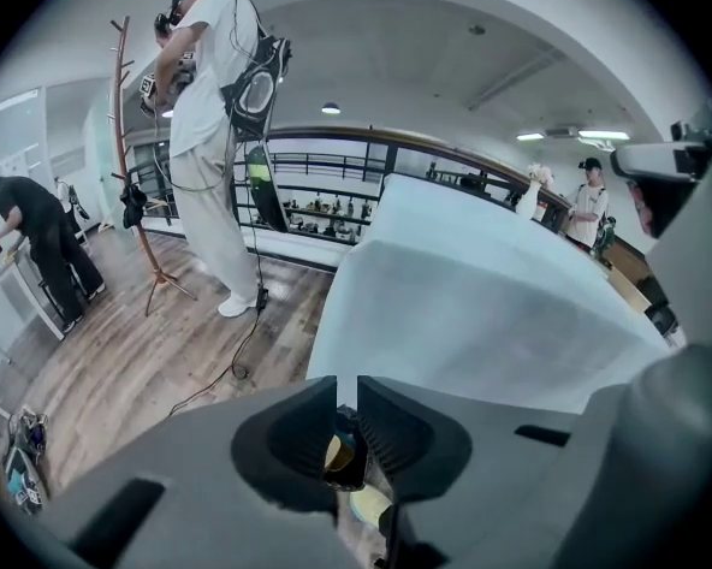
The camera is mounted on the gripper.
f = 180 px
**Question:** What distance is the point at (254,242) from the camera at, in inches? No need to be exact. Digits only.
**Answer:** 58

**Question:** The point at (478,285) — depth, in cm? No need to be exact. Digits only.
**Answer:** 12

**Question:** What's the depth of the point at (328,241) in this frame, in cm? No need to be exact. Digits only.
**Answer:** 142

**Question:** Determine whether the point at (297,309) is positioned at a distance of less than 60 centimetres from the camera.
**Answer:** No

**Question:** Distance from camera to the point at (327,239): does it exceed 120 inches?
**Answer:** No

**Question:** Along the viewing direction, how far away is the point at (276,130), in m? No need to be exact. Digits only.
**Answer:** 0.93

